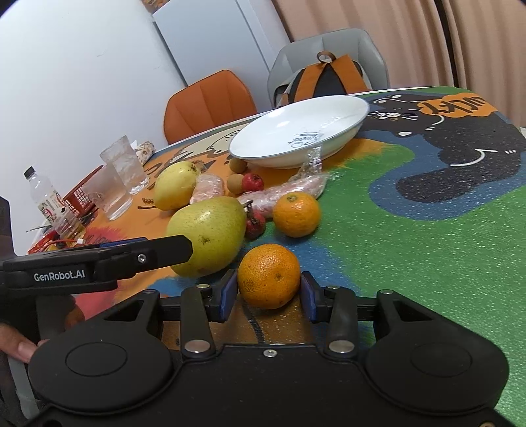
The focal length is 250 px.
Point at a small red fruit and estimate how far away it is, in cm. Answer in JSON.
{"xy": [252, 183], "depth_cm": 27.8}
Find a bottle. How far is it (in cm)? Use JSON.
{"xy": [66, 224], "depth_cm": 43.3}
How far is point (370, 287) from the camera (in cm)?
14.8
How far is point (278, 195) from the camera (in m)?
0.23
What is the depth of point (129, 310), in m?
0.07
